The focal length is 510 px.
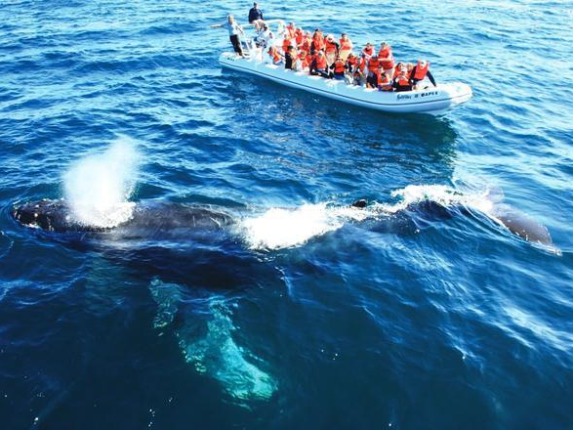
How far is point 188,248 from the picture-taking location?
51.8 feet

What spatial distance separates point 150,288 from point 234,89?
20349mm

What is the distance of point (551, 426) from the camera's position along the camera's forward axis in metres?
11.6

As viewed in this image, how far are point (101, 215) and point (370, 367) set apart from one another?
32.4ft

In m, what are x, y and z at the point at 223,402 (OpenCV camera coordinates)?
(-1.48, 4.35, 11.78)

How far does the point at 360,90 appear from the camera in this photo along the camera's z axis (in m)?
29.2

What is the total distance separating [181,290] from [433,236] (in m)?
9.04

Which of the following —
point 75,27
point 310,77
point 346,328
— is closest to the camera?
point 346,328

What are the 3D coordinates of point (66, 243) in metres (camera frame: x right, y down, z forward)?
(-7.01, 0.92, 16.04)

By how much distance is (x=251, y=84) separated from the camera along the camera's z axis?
33.4 m

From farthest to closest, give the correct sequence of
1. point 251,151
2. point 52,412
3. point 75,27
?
point 75,27 > point 251,151 > point 52,412

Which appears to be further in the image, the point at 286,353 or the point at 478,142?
the point at 478,142

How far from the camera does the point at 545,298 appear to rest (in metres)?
15.7

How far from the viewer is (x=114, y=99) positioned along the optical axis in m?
29.5

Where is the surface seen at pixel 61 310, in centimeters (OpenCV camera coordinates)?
(-635, 269, 1419)

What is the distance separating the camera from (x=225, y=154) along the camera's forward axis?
24155 mm

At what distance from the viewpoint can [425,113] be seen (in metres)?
28.7

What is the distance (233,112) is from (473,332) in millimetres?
19143

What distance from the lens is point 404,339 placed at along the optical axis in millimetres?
13847

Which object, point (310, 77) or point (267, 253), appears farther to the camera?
point (310, 77)

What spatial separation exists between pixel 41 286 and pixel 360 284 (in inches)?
379

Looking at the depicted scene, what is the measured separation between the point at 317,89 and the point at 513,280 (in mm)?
18355

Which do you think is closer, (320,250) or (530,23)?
(320,250)
